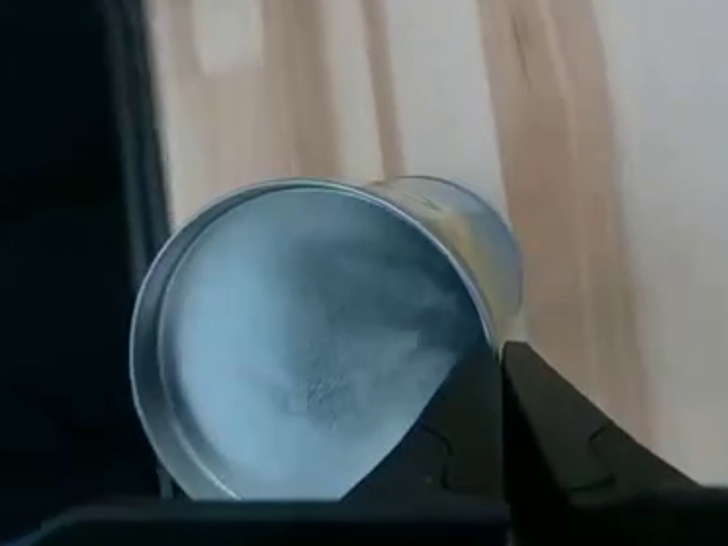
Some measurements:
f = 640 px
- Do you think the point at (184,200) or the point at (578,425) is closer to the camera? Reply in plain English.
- That's the point at (578,425).
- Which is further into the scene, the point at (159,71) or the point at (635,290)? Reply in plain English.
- The point at (159,71) is further away.
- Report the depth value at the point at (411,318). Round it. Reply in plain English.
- 12 centimeters.
